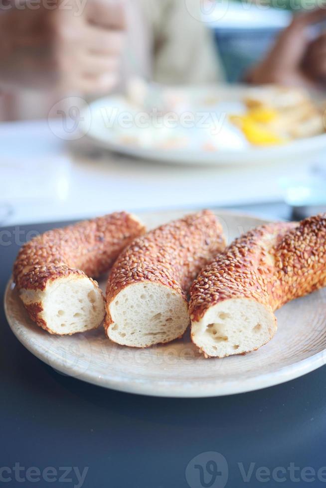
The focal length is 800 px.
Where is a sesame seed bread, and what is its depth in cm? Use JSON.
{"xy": [159, 280], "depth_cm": 36.9}
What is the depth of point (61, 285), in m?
0.374
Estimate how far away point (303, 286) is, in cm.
39.9
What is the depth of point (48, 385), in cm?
36.5
